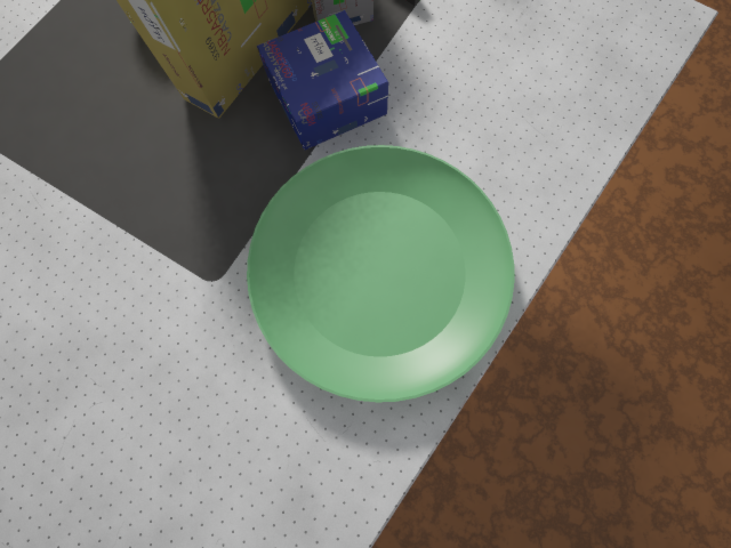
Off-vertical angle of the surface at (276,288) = 60 degrees
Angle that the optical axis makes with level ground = 75 degrees
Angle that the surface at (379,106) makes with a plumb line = 0 degrees
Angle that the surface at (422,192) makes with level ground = 27 degrees
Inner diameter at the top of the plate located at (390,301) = 7.5 inches
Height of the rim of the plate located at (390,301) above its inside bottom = 0.8 inches
